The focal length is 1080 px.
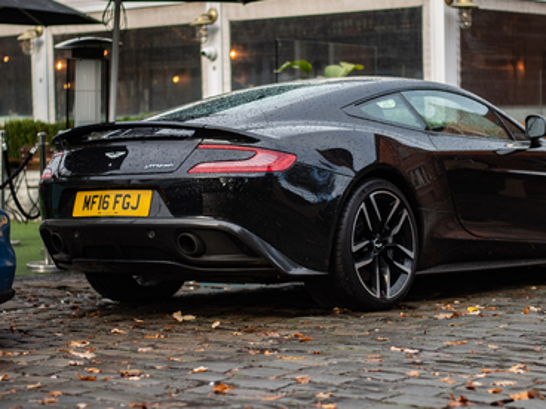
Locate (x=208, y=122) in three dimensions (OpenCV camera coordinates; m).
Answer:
(-0.37, -0.47, 6.13)

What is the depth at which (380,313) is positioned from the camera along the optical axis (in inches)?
246

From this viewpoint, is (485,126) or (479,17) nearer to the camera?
(485,126)

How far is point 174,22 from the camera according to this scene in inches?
700

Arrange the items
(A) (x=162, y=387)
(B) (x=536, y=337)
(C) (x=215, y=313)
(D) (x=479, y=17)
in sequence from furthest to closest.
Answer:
1. (D) (x=479, y=17)
2. (C) (x=215, y=313)
3. (B) (x=536, y=337)
4. (A) (x=162, y=387)

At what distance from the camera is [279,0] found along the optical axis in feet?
53.7

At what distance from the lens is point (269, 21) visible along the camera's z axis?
16.7 meters

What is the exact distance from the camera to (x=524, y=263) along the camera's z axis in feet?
24.4

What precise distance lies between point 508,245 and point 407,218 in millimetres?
1129

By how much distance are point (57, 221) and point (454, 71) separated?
9948 millimetres

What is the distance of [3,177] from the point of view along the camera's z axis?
549 inches

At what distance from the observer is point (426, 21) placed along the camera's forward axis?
1508 centimetres

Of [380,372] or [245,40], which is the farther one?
[245,40]

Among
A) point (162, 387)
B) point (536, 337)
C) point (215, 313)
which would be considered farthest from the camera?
point (215, 313)

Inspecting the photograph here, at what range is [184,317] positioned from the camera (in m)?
6.31

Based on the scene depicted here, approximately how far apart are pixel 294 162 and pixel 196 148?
533 millimetres

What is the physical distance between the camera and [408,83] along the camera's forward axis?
23.0ft

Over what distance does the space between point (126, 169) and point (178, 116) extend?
31.6 inches

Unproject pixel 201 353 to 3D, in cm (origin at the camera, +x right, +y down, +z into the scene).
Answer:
(-33, 69, 505)

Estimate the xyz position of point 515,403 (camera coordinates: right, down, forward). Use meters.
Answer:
(0.88, 0.73, 3.94)

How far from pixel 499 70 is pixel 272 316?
1061 cm

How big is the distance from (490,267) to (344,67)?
865cm

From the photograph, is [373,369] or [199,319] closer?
[373,369]
